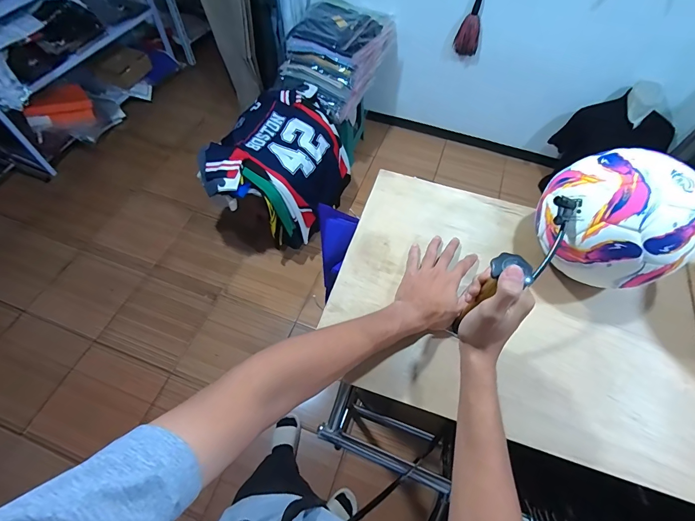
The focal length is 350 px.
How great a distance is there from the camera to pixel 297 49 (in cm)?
164.0

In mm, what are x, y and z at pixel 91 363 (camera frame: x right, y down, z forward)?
(-1114, 447, 1529)

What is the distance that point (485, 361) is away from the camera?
0.397 meters

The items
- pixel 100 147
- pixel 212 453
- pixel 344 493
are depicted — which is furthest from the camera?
pixel 100 147

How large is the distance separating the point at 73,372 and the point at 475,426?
175.8 centimetres

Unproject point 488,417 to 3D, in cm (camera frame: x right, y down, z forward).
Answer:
(15.1, 16.8, 37.7)

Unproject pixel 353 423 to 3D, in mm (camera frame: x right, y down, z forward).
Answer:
(24, 641, 1384)

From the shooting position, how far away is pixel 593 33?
1.576 metres

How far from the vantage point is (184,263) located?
1817 millimetres

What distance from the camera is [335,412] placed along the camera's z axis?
0.589 metres

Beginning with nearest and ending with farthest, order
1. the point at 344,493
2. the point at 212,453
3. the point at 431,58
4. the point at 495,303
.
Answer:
1. the point at 212,453
2. the point at 495,303
3. the point at 344,493
4. the point at 431,58

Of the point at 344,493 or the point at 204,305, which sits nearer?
the point at 344,493

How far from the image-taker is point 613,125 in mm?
1658

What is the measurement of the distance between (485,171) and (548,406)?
184.0 centimetres

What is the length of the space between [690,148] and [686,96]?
22.3 cm

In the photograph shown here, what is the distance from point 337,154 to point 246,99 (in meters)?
0.782

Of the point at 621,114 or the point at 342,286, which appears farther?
the point at 621,114

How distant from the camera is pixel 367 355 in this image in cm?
44.8

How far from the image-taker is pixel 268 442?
131.0cm

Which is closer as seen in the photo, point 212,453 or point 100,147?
point 212,453

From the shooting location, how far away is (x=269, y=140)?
58.74 inches

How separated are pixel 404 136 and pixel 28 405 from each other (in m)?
2.254

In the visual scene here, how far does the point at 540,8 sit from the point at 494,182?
822 mm
